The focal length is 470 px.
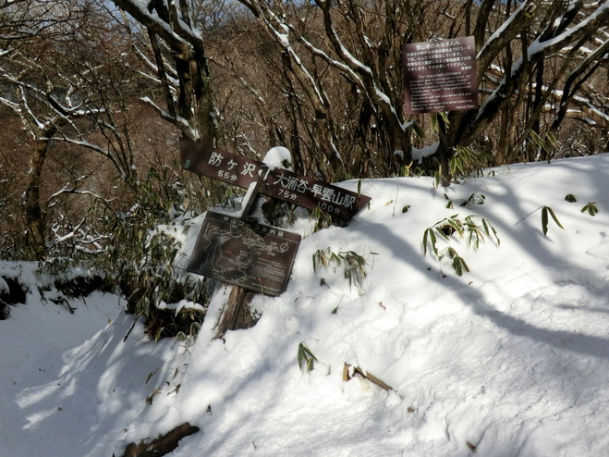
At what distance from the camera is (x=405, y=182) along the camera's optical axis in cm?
379

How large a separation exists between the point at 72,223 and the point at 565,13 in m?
17.1

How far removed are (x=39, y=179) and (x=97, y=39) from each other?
5296mm

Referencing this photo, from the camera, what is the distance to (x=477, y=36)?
4333 millimetres

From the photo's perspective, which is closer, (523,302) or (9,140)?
(523,302)

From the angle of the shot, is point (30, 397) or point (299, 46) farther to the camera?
point (299, 46)

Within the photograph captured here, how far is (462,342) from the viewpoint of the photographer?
8.10 feet

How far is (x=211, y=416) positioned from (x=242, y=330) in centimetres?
66

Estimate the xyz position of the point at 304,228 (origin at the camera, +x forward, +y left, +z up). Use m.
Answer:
(3.87, 0.00, 0.00)

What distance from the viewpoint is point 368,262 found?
3.28m

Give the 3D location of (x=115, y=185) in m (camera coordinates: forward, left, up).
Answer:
(14.87, 6.06, 1.37)

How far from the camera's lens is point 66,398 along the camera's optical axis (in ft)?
15.4

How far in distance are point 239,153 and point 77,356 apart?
3728mm

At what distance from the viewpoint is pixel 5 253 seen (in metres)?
11.7

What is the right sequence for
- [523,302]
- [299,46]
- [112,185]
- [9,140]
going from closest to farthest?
[523,302]
[299,46]
[9,140]
[112,185]

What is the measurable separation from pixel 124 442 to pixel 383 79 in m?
3.90

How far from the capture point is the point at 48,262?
10179 mm

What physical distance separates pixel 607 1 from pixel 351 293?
300 cm

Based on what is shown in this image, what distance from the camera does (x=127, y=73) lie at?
1042cm

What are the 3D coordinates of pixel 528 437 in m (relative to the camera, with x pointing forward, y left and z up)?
(1.71, -0.82, -0.77)

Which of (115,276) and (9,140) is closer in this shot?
(115,276)

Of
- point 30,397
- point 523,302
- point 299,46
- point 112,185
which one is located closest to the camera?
point 523,302

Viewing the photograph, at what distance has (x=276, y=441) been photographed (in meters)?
2.47
